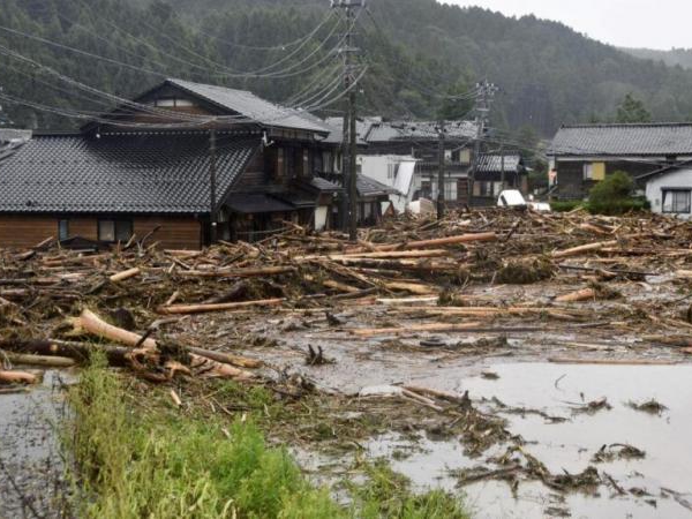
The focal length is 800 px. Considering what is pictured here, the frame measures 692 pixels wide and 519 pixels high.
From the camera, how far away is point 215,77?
6423 centimetres

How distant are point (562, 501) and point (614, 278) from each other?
1219 centimetres

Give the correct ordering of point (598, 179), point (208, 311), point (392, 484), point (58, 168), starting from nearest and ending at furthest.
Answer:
point (392, 484) → point (208, 311) → point (58, 168) → point (598, 179)

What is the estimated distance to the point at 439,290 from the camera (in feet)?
53.2

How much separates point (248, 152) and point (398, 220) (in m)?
9.47

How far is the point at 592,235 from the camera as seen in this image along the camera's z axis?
78.0 ft

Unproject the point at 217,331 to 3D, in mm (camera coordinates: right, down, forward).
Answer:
(-1992, 1117, 12443)

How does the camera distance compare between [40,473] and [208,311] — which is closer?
[40,473]

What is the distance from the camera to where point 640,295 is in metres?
15.9

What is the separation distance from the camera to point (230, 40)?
75.4 m

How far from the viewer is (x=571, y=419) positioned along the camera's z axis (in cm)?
823

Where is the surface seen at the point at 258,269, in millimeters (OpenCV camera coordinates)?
(-1699, 191, 15666)

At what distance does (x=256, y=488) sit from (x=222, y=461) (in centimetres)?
51

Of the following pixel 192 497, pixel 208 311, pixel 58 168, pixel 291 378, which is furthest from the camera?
pixel 58 168

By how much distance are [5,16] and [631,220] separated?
45.1 metres

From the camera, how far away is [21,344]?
9.98m

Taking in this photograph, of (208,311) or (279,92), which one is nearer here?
(208,311)

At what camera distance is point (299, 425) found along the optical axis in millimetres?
7786

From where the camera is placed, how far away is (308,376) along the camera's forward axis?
390 inches

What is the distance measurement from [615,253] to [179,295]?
11.9 m

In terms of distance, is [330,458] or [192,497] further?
[330,458]

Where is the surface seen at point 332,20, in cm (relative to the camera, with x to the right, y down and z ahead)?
(-132, -2380, 7977)

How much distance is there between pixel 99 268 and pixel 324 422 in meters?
10.9
